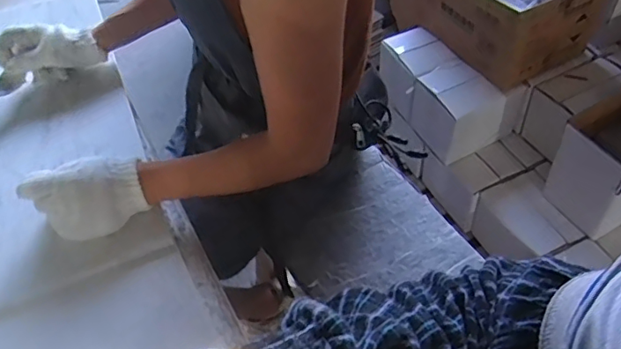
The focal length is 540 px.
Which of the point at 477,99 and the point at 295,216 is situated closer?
the point at 295,216

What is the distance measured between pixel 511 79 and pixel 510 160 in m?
0.217

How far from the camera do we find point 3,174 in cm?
73.4

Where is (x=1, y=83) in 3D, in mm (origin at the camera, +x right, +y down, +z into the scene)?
(-426, -126, 789)

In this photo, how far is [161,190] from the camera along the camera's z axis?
64.3 centimetres

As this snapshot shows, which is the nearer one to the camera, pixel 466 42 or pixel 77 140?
pixel 77 140

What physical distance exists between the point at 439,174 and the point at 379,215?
60.7 cm

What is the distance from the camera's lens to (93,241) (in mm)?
663

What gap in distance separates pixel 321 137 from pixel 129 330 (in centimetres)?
29.2

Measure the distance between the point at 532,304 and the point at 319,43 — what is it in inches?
12.77

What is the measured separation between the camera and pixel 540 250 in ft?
3.906

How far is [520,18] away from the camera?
3.640 feet

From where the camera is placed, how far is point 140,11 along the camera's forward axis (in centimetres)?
84.2

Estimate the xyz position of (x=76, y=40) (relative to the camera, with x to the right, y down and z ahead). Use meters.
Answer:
(-0.328, -0.189, 0.796)

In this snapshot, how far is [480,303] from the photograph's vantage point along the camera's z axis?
308mm

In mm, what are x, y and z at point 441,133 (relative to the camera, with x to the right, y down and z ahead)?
(330, -102, 1328)

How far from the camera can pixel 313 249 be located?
802 millimetres

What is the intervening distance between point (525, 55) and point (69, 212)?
3.286 feet

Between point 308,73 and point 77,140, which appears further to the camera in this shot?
point 77,140

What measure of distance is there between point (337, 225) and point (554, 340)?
1.948 feet

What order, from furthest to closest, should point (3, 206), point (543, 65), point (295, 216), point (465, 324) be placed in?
point (543, 65) → point (295, 216) → point (3, 206) → point (465, 324)

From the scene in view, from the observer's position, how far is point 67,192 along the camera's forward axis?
0.616m

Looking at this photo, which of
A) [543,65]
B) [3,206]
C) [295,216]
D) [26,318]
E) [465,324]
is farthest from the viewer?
[543,65]
